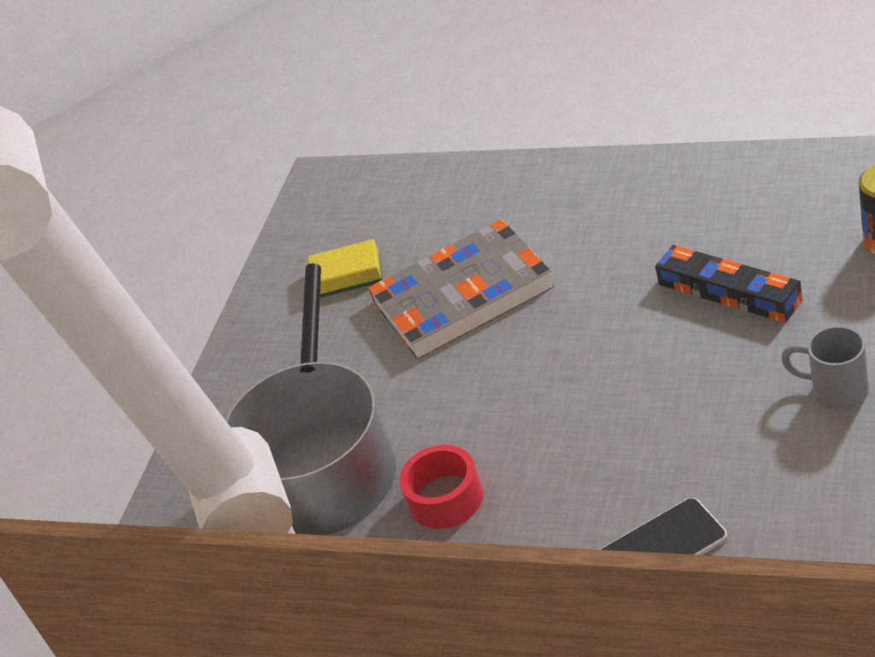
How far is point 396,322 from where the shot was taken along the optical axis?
7.211 ft

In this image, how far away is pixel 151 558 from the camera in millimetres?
1749

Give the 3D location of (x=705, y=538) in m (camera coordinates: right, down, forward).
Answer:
(0.310, 0.243, 1.826)

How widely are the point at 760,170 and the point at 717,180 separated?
0.206ft

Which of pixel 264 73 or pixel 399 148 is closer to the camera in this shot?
pixel 399 148

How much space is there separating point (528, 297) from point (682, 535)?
493mm

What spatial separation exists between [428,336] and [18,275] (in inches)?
30.37

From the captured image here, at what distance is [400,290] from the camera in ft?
7.365

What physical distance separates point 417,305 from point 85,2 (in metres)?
2.508

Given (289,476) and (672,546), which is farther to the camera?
(289,476)

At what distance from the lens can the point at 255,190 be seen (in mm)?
3976

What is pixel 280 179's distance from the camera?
3985mm

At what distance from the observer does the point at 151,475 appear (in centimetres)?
213.9

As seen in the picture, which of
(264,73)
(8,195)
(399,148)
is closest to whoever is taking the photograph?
(8,195)

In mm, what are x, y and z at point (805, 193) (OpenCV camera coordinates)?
(520, -190, 2229)

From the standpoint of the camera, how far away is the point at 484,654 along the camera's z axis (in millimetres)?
1718

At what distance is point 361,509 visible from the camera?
197.8cm
